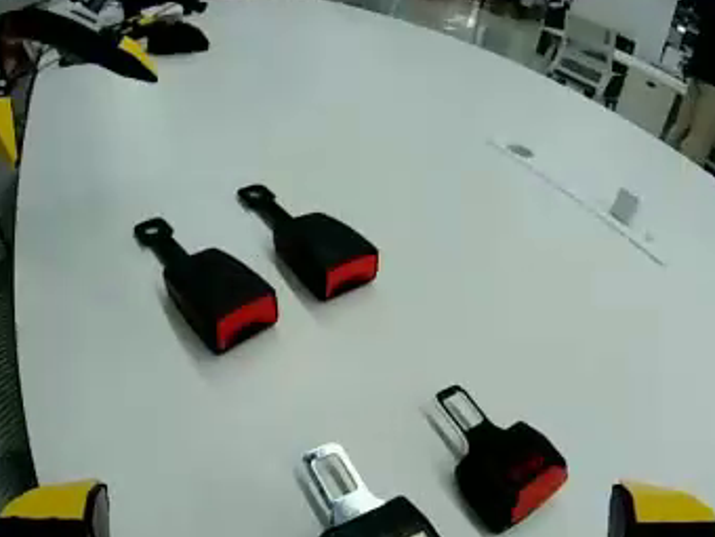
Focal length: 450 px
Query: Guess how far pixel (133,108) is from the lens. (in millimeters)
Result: The z-distance from the camera to pixel (133,108) is 638 mm.
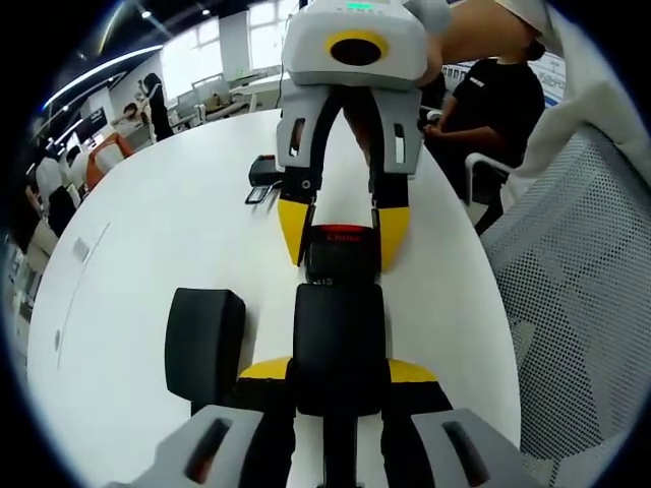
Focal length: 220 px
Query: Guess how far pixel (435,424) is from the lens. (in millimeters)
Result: The z-distance from the camera to pixel (435,424) is 48 mm.
